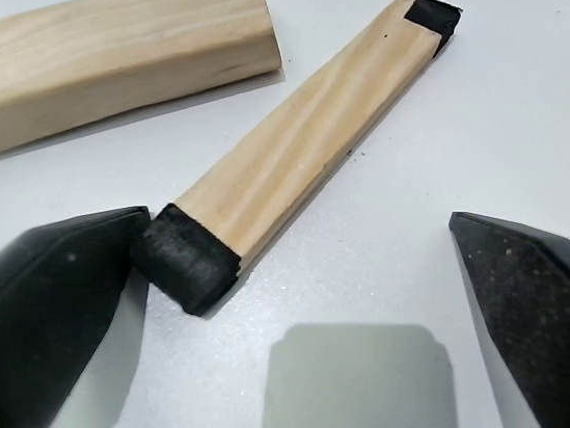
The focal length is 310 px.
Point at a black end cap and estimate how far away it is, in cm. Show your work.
Location: (178, 253)
Endpoints: (148, 228), (223, 293)
Span in the image = sqrt((223 - 148)^2 + (293 - 228)^2) = 99 px
Actual span: about 2.6 cm
Distance = focal length * actual span / span in the image = 310 * 2.6 / 99 = 8.1 cm
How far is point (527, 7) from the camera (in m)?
0.138
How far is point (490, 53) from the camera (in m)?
0.128
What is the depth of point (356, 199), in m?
0.105
